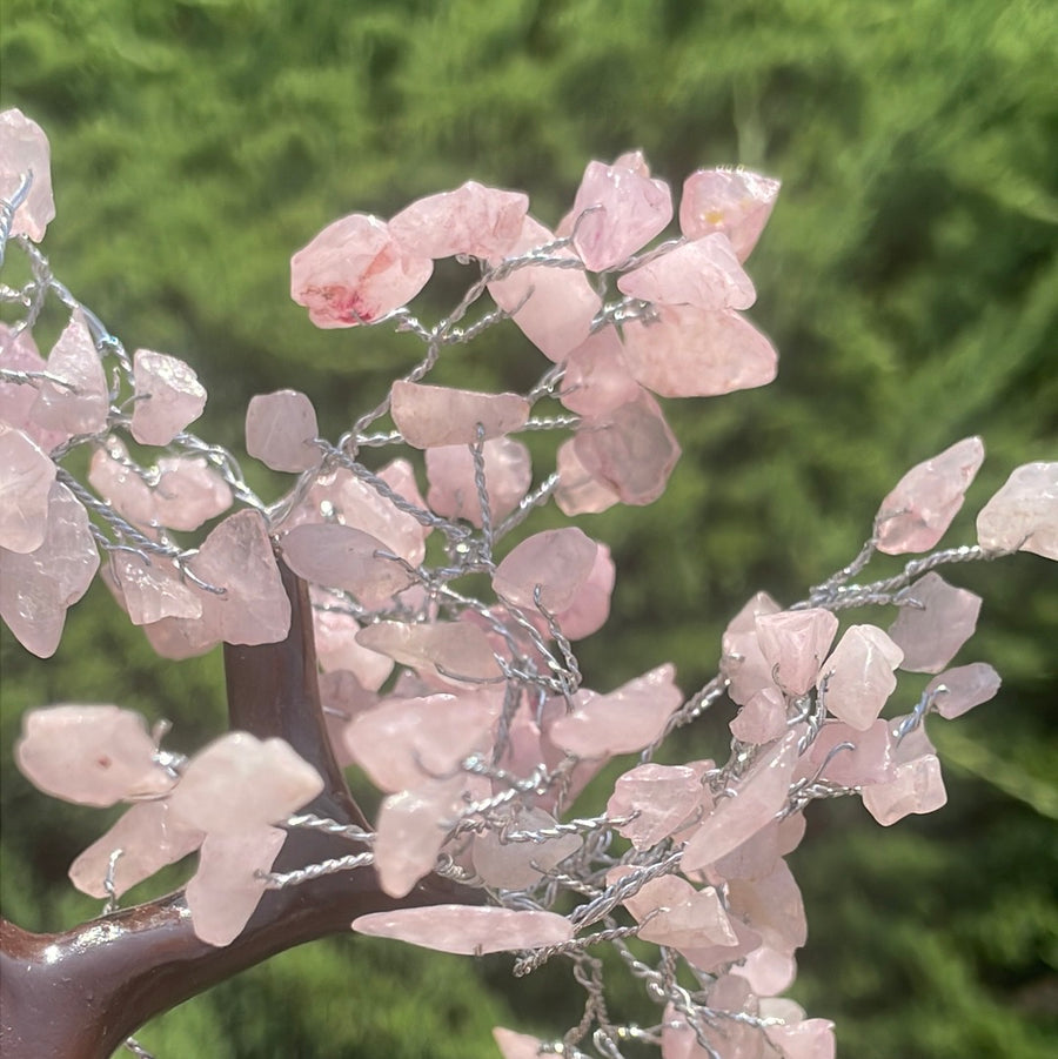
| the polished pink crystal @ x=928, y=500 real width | 6 mm |
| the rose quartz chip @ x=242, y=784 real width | 7 mm |
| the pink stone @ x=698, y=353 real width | 8 mm |
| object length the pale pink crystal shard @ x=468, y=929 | 18 mm |
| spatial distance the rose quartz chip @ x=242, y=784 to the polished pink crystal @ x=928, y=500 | 72 mm |
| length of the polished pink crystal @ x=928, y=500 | 14 mm |
